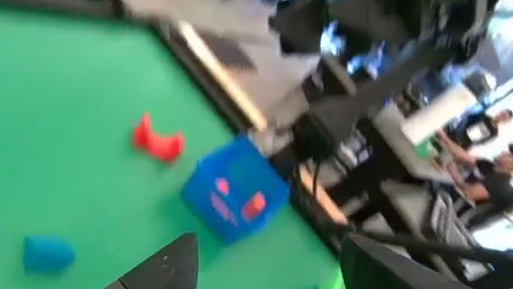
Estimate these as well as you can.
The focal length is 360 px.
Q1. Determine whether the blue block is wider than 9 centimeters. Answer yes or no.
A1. no

